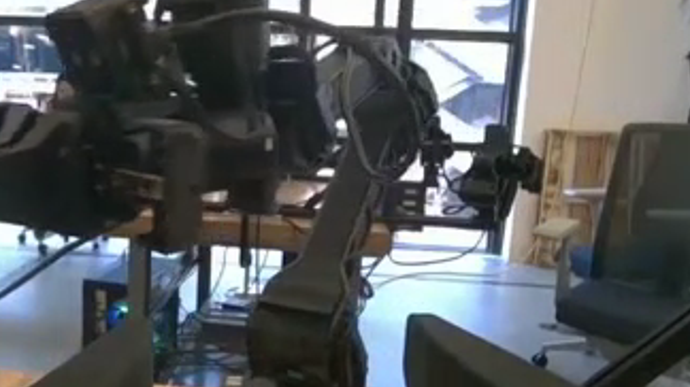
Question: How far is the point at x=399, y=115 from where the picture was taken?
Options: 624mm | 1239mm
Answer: 624mm

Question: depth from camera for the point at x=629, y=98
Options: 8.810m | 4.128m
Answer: 4.128m

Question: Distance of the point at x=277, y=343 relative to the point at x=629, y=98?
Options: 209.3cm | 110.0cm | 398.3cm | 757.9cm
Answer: 398.3cm

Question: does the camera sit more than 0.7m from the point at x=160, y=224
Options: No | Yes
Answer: No

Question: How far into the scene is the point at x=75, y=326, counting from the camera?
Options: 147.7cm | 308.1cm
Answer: 308.1cm

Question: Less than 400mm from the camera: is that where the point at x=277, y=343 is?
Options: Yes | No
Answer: No

